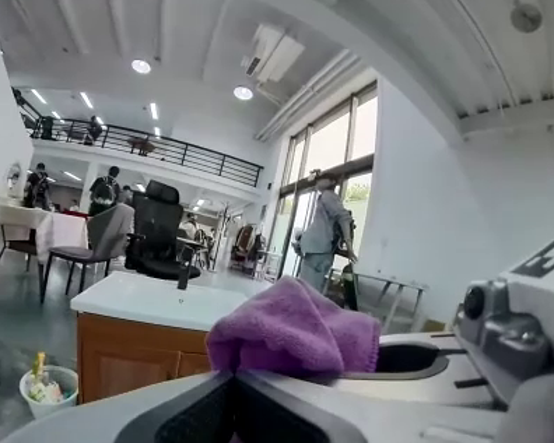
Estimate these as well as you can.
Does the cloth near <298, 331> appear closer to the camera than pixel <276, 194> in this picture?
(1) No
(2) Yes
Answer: (2)
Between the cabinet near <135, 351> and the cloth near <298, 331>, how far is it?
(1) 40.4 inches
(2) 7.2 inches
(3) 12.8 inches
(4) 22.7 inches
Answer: (4)
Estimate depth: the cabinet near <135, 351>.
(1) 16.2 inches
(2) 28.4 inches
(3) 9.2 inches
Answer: (1)
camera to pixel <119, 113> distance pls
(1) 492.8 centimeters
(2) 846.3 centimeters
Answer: (1)
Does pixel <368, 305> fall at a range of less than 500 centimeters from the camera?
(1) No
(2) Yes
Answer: (2)
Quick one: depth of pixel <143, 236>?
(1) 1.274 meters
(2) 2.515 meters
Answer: (1)
